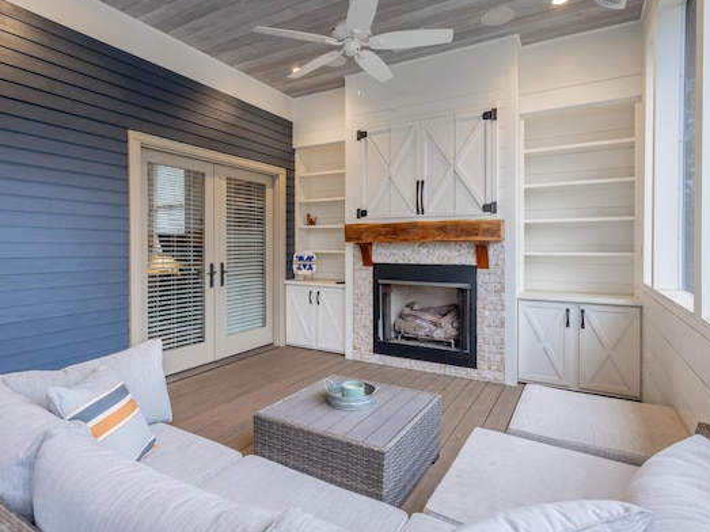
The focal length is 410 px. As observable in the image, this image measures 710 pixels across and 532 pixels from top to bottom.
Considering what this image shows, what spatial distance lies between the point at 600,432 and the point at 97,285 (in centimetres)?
364

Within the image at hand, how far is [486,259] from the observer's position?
13.1 feet

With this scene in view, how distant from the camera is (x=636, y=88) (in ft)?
11.9

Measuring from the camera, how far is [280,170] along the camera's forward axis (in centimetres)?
529

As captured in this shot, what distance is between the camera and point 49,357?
10.0 feet

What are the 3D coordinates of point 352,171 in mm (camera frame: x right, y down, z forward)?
(-35, -1094, 4691)

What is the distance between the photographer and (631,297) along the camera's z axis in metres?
3.72

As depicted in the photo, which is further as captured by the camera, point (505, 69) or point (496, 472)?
point (505, 69)

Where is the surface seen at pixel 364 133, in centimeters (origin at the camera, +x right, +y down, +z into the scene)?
(10, -149, 456)

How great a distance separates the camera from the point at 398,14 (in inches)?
138

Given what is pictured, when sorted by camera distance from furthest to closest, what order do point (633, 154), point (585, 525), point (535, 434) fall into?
point (633, 154), point (535, 434), point (585, 525)

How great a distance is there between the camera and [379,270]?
14.9 feet

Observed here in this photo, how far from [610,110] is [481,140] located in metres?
1.26

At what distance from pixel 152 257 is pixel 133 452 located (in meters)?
2.76

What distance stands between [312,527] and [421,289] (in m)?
4.10

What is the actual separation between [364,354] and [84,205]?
310 cm

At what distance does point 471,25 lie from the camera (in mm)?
3671

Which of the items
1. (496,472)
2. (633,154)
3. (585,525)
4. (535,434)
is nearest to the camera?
(585,525)

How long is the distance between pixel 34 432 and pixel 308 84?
477 centimetres

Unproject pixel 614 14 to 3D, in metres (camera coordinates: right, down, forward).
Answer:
(2.23, -2.17, 3.51)

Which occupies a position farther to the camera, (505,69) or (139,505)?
(505,69)

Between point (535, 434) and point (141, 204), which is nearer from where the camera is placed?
point (535, 434)

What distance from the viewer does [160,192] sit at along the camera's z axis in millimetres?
4013
